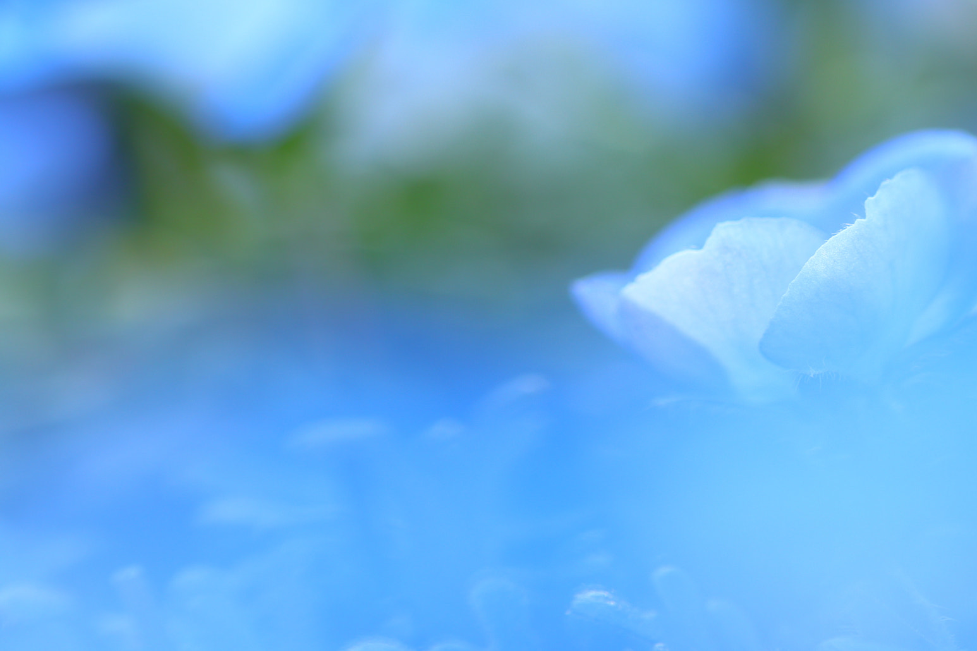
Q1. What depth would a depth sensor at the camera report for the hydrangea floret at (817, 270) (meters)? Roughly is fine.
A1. 0.11 meters

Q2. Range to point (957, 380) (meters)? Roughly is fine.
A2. 0.11 meters

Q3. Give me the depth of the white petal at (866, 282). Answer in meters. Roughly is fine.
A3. 0.11 meters

